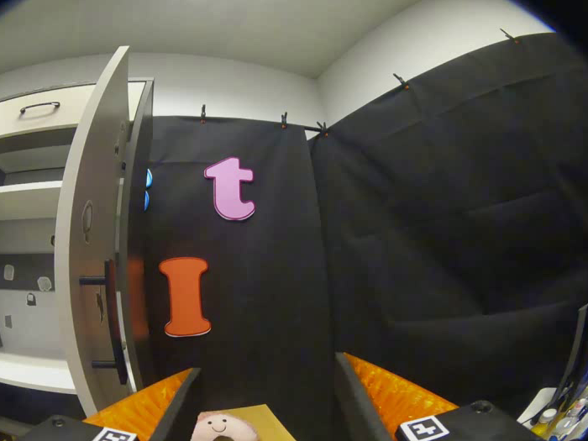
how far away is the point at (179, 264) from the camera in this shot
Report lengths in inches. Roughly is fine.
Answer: roughly 21 in
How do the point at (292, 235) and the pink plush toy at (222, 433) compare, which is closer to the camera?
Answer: the pink plush toy at (222, 433)
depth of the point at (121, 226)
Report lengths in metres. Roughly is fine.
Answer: roughly 0.28 m
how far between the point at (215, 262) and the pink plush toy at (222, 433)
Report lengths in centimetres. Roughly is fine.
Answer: roughly 42 cm
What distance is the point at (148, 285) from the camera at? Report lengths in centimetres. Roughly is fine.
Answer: roughly 49 cm
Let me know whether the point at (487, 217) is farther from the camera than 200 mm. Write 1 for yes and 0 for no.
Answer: 1
